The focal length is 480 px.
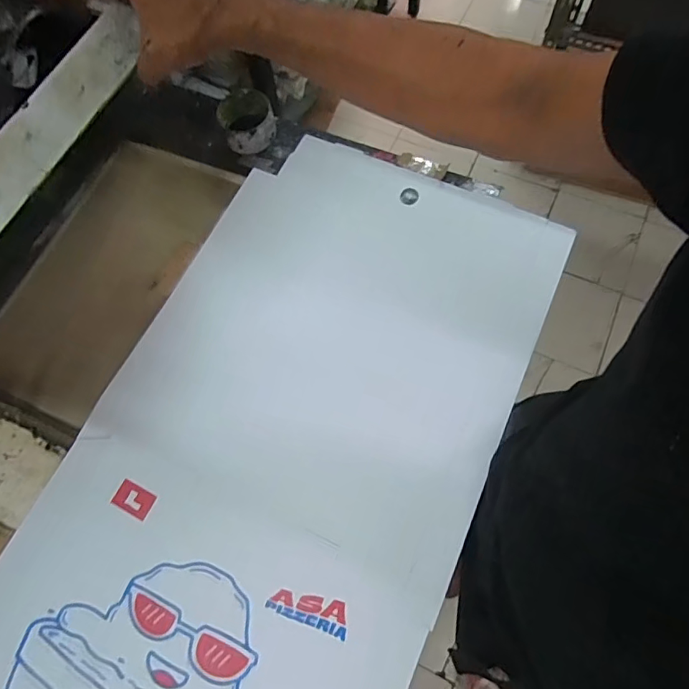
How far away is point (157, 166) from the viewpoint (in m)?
0.74

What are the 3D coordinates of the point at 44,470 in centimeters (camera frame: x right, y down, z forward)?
(-36.0, 15.2, 57.3)

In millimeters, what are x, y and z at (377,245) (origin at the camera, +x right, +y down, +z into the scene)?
(48, -143, 687)

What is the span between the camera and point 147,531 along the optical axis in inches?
21.10

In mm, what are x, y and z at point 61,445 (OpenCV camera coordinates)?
(-348, 124, 587)

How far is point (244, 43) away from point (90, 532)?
0.52 meters

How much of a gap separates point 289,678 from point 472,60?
58.0 cm

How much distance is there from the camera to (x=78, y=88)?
1.191 ft

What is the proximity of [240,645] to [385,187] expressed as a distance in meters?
0.60

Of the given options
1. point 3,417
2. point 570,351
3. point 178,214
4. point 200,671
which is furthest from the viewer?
point 570,351

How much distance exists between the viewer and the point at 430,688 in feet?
3.65

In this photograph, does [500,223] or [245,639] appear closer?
[245,639]

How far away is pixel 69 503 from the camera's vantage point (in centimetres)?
55.3

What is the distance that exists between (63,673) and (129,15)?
62.4 centimetres

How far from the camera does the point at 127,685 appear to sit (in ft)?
1.59

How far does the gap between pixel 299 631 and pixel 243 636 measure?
0.06m

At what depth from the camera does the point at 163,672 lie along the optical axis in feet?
1.59

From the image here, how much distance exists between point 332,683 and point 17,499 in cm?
41.4

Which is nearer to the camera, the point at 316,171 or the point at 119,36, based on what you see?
the point at 119,36

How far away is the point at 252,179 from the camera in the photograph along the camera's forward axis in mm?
690

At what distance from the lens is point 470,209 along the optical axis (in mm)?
679

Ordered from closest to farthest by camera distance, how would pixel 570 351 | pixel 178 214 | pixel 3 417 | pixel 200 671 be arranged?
pixel 200 671, pixel 3 417, pixel 178 214, pixel 570 351

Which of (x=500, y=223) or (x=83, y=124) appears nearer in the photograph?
(x=83, y=124)
